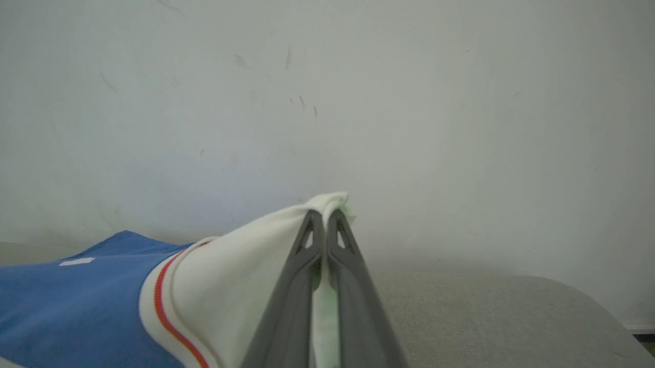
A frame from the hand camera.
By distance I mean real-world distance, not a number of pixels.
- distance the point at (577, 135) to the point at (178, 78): 547 mm.
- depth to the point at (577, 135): 330 mm.
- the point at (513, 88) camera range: 308 mm.
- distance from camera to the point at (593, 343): 241 mm.
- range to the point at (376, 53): 301 mm.
